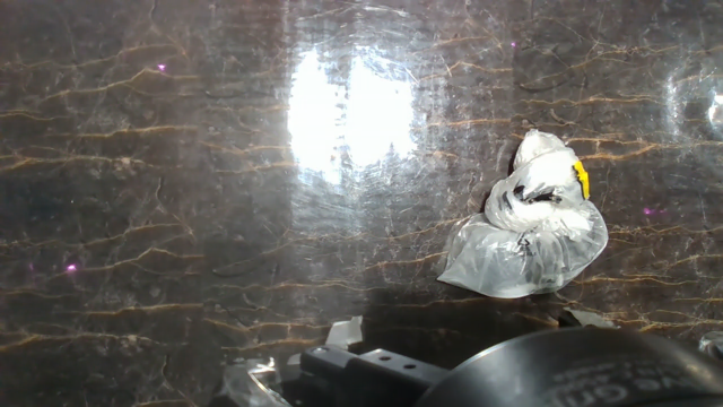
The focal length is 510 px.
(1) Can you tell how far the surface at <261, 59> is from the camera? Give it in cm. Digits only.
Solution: 42.0
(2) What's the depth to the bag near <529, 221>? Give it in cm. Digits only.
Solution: 36.3
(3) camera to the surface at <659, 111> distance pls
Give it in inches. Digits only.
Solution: 16.5
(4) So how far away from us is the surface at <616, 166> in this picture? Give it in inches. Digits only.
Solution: 16.6
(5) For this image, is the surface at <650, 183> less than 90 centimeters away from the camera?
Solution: yes
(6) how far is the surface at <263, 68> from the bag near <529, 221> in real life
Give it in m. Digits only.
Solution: 0.242
